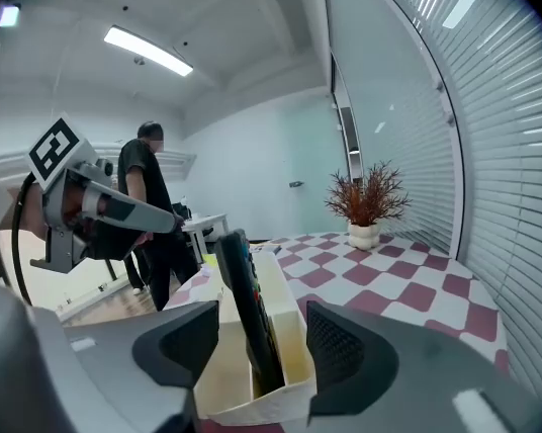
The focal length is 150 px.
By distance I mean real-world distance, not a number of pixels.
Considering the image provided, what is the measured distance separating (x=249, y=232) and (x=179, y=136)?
8.839 feet

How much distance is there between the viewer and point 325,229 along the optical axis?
2.406 m

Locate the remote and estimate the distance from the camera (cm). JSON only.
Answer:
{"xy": [247, 298], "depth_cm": 9.6}

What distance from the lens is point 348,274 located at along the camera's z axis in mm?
345

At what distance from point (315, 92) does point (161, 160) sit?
9.798 ft

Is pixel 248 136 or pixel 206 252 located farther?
pixel 248 136

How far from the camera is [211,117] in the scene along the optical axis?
2.722m

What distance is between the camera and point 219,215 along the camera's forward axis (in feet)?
6.525

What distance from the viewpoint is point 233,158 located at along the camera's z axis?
8.922 ft

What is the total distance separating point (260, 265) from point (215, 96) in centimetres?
365.1

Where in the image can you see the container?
[257,404]

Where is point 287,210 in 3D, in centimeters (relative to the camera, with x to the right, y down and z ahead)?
(28.1, -9.6, 256.2)

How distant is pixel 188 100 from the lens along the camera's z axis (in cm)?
274.0

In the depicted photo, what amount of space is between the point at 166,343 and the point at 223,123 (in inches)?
130.78

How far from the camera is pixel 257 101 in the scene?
7.842ft

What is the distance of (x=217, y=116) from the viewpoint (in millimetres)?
2678

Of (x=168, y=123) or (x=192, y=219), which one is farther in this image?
(x=168, y=123)

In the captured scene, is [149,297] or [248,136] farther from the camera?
[248,136]

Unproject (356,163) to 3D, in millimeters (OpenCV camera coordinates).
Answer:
(1312, -832, 2147)
